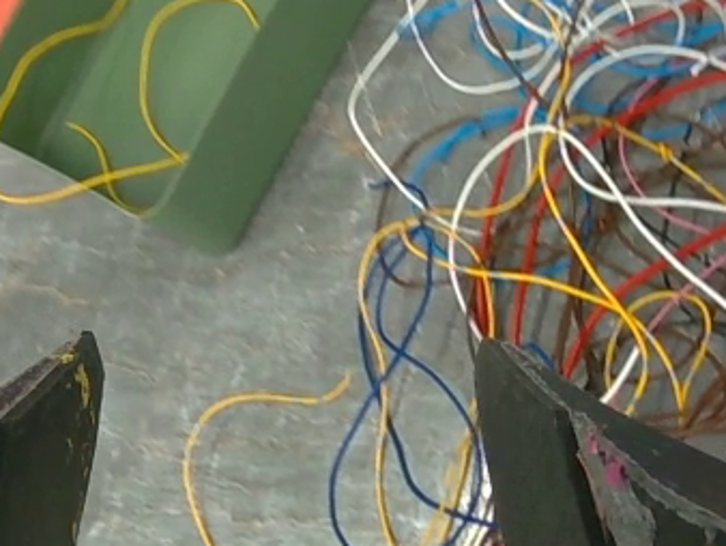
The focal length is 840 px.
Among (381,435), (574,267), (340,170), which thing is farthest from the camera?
(340,170)

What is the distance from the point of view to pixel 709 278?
0.995 feet

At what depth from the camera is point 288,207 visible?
401 mm

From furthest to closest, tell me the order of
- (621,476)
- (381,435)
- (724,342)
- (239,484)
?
1. (239,484)
2. (381,435)
3. (724,342)
4. (621,476)

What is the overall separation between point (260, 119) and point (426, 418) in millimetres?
153

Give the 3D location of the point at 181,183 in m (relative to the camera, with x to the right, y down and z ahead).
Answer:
(-0.079, -0.038, 0.357)

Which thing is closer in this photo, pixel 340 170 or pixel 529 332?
pixel 529 332

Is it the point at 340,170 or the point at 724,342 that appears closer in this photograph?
the point at 724,342

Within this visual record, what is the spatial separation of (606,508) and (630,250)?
24.0cm

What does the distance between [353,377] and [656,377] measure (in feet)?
0.395

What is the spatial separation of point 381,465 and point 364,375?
3.8 cm

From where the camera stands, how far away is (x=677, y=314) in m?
0.305

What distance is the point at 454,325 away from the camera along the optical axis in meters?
0.344

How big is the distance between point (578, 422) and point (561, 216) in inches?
9.23

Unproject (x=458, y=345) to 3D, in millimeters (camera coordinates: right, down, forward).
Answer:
(38, 29, 341)

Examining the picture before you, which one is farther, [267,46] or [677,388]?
[267,46]

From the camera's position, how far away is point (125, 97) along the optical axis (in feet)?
1.561

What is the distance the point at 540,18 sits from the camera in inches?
14.48

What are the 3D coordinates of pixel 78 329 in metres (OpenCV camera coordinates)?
(-0.152, 0.030, 0.438)

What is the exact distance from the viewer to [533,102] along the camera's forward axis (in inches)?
12.97

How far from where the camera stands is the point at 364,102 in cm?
39.9

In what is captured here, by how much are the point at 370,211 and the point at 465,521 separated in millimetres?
139

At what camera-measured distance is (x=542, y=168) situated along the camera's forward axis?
1.044 feet
